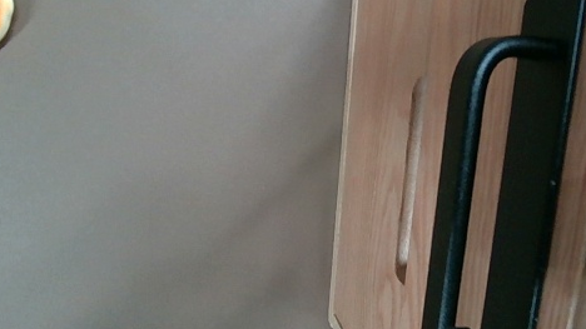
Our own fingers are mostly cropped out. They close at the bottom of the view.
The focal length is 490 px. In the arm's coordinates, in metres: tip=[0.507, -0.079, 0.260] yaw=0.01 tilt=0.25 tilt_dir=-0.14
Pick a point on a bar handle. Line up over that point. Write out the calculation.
Bar handle: at (462, 228)
Going straight down, the gripper lands at: (245, 164)
Gap right in the image ≈ 0.052 m
Gap up in the image ≈ 0.030 m (measured in the arm's xy plane; from this camera angle, the point appears below the landing spot)
Image right, in the arm's axes = (cos(yaw), sin(yaw)) = (cos(0.01), sin(0.01)) = (1.000, 0.010)
Image up, in the arm's axes = (-sin(yaw), cos(yaw)) = (-0.010, 1.000)
Move = gap right × image right + gap up × image up = 0.052 × (1.000, 0.010) + 0.030 × (-0.010, 1.000) = (0.052, 0.031) m
Target = tip + move = (0.507, -0.079) + (0.052, 0.031) = (0.559, -0.048) m
Length of the move = √(0.052² + 0.031²) = 0.061 m
Lined up already (within 0.02 m)? 0.061 ≥ 0.02, so no
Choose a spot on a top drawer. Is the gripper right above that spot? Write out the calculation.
Top drawer: at (520, 153)
Going straight down, the gripper lands at: (245, 164)
Gap right in the image ≈ 0.082 m
Gap up in the image ≈ 0.051 m
Image right, in the arm's axes = (cos(yaw), sin(yaw)) = (cos(0.01), sin(0.01)) = (1.000, 0.010)
Image up, in the arm's axes = (-sin(yaw), cos(yaw)) = (-0.010, 1.000)
Move = gap right × image right + gap up × image up = 0.082 × (1.000, 0.010) + 0.051 × (-0.010, 1.000) = (0.081, 0.052) m
Target = tip + move = (0.507, -0.079) + (0.081, 0.052) = (0.588, -0.027) m
Length of the move = √(0.081² + 0.052²) = 0.096 m
Lined up (within 0.02 m)? 0.096 ≥ 0.02, so no
